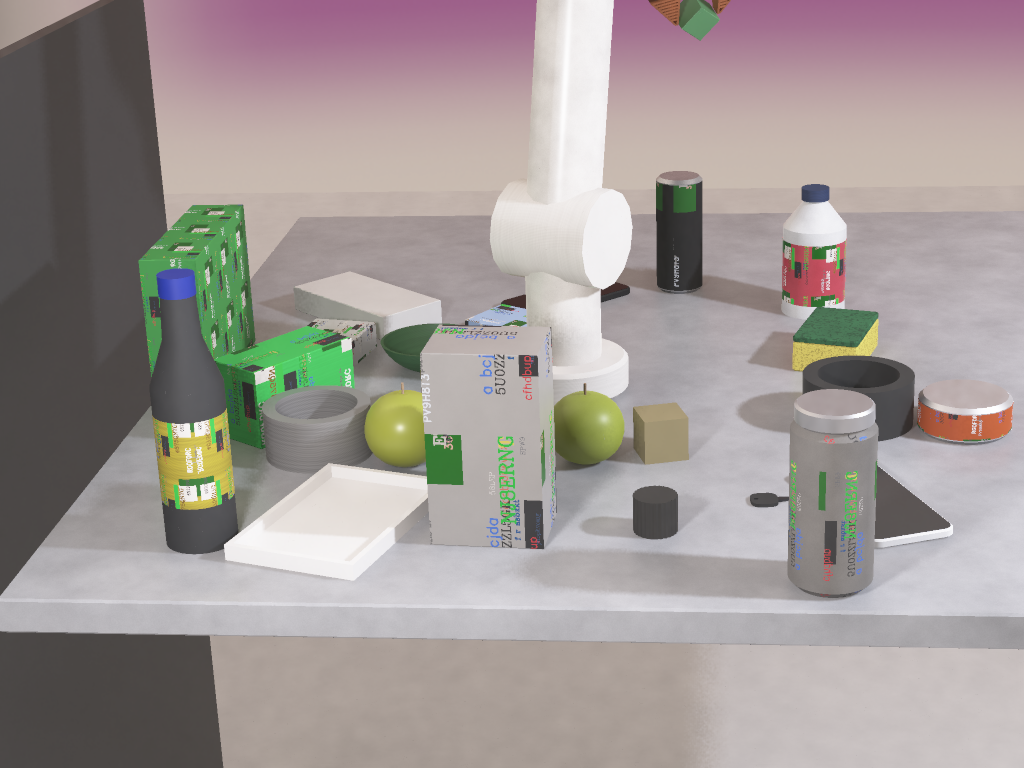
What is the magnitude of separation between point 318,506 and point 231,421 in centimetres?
19.5

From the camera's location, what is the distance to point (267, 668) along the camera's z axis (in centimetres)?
323.8

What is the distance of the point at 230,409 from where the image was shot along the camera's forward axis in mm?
1737

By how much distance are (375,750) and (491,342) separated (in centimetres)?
163.4

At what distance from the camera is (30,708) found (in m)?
2.039

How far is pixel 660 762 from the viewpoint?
2907mm

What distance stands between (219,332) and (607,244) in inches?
16.02

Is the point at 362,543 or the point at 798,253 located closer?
the point at 362,543

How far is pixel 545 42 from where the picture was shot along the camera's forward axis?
1732 mm

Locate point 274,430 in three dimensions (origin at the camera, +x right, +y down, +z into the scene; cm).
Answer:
(-21.4, 4.2, 166.6)

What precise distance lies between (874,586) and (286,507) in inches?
19.67

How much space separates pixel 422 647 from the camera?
329.0 centimetres

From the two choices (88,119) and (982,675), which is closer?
(88,119)

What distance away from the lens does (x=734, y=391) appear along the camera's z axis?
182.2cm

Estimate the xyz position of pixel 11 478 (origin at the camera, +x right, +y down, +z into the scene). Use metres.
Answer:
(-0.538, 0.102, 1.982)

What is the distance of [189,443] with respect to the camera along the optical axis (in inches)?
58.25

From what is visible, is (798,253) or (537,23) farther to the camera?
(798,253)
